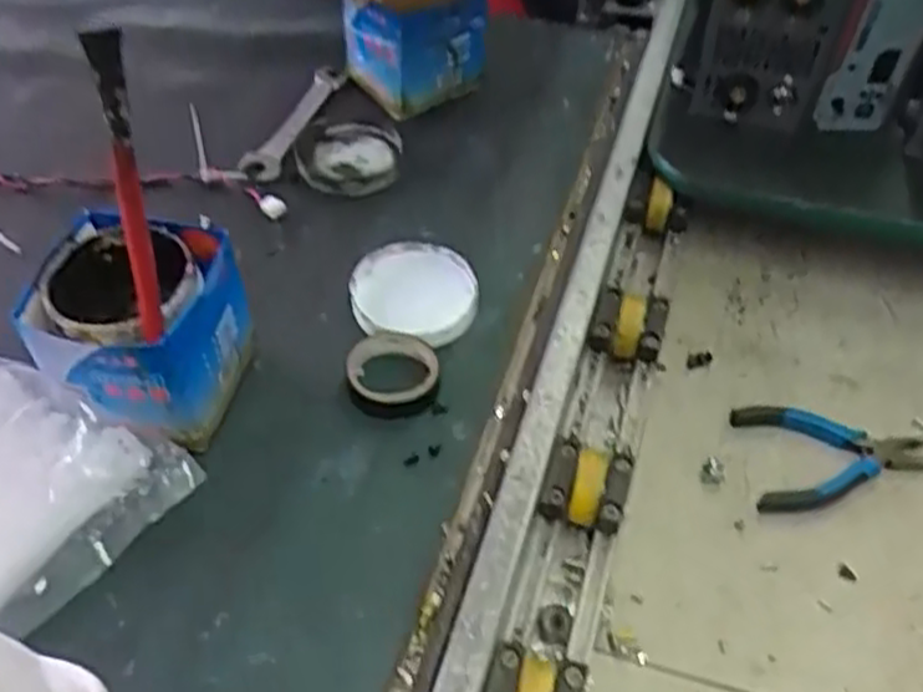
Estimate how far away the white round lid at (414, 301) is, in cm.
61.3
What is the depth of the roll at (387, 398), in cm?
56.8
